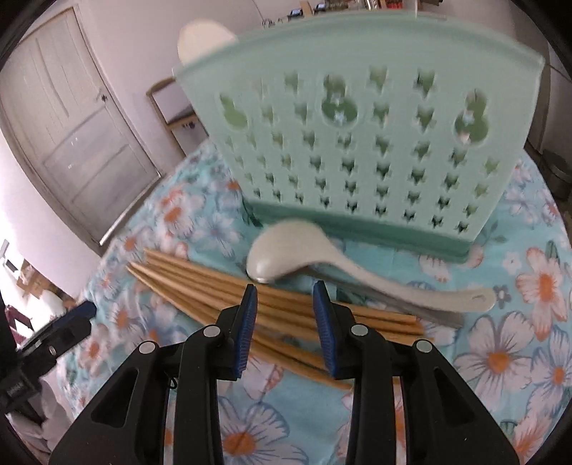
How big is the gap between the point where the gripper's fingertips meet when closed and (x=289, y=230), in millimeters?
46

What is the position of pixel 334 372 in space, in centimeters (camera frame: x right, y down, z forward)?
(1.8, 4.8, 6.5)

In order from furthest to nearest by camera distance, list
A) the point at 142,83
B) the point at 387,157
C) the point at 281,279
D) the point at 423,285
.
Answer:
the point at 142,83, the point at 281,279, the point at 423,285, the point at 387,157

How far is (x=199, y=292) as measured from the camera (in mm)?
154

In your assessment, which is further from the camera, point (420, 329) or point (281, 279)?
point (281, 279)

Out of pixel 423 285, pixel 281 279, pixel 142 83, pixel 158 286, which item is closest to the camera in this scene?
pixel 423 285

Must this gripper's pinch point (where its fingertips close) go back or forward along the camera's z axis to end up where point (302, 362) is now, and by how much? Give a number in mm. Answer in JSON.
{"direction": "back", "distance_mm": 19}

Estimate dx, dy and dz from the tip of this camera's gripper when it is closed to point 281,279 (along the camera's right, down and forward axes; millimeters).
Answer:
(-2, -7, 21)

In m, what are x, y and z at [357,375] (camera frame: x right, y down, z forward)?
(0.025, 0.047, 0.061)

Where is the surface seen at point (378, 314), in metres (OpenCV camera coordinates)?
(0.056, 0.046, 0.115)

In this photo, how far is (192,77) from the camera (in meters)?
0.088

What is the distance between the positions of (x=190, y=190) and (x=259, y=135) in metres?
0.151

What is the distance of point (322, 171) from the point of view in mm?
119

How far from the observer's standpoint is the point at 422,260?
0.423 feet

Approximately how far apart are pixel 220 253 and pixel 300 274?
0.228ft

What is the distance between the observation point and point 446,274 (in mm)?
116

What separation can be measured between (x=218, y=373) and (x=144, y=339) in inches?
4.90

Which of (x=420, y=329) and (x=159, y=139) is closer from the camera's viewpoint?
(x=420, y=329)

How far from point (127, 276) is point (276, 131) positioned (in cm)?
20.8

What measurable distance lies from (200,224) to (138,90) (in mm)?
1606

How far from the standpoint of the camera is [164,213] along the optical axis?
0.722 ft

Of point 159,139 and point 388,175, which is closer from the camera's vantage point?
point 388,175

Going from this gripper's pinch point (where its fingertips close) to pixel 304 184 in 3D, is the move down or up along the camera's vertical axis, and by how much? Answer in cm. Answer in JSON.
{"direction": "up", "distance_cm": 6.9}

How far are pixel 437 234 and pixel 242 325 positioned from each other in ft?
0.410

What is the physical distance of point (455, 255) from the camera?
0.387ft

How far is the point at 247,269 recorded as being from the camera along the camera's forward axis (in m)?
0.158

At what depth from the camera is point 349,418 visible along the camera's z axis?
0.083m
